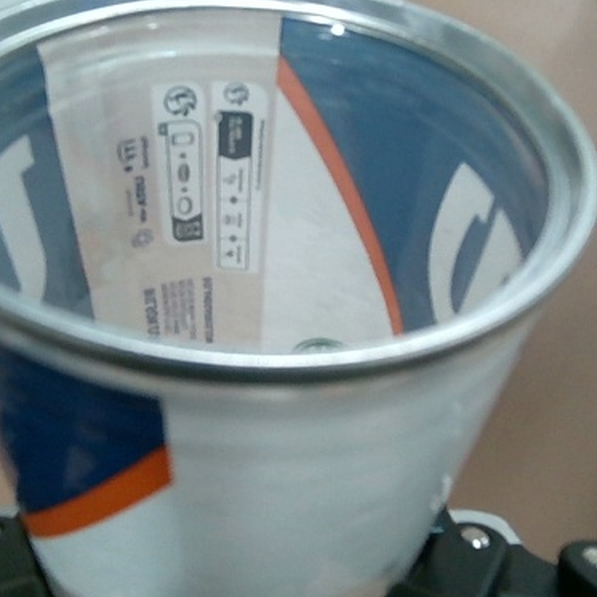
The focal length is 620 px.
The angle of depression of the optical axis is 64°.
